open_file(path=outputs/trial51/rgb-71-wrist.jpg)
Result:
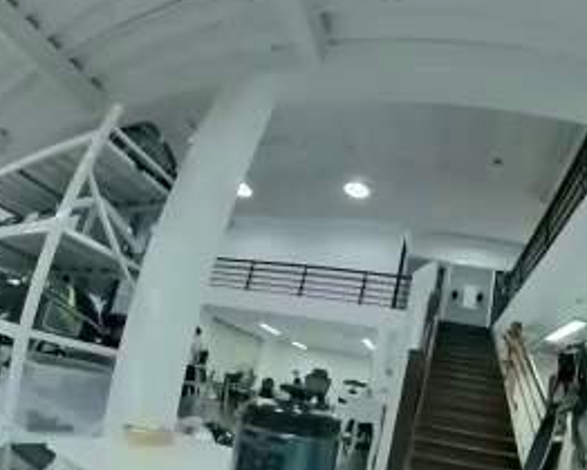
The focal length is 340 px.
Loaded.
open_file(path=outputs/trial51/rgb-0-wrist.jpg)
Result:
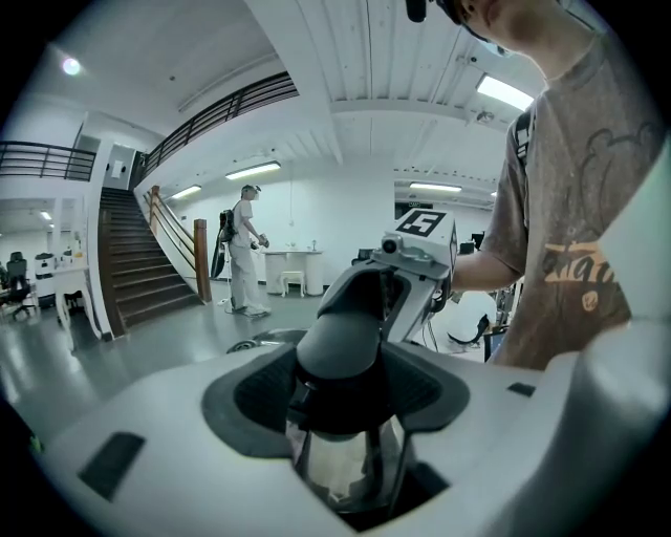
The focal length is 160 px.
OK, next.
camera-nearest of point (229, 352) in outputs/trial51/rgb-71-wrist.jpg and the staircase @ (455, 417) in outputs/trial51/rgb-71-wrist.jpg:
The staircase @ (455, 417) in outputs/trial51/rgb-71-wrist.jpg
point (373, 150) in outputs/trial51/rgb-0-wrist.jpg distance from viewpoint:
2.45 metres
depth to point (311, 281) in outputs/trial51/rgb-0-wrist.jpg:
2.61 metres
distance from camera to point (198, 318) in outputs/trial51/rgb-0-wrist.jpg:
1.53 metres
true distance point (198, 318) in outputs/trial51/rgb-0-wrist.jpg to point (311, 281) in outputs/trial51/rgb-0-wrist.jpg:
1.72 metres
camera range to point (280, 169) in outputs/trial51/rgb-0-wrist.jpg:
2.85 metres
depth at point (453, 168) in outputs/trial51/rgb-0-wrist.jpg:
2.61 metres
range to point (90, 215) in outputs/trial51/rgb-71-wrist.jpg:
1.58 metres
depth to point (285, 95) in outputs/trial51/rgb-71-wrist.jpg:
2.14 metres
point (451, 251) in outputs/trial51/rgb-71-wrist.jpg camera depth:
7.59 metres
